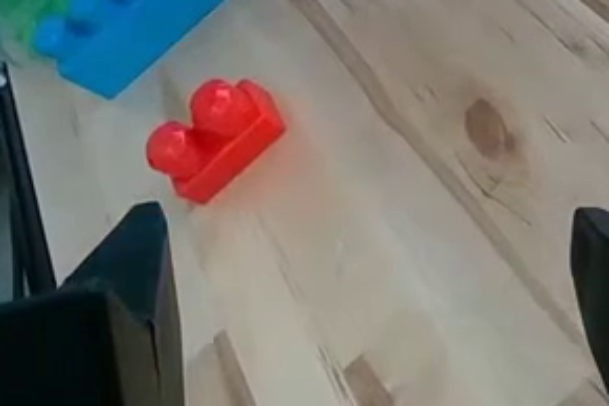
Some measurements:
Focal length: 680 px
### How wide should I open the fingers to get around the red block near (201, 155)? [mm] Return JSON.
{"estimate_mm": 41}

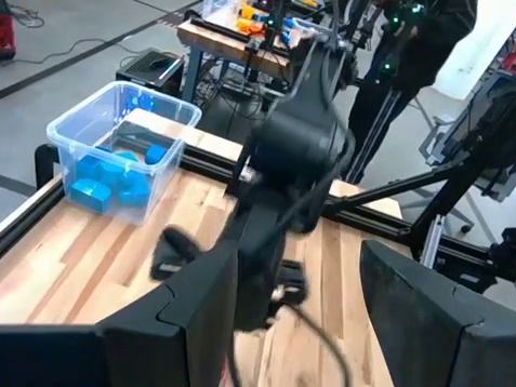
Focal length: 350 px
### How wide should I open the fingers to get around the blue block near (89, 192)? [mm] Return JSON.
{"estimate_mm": 72}

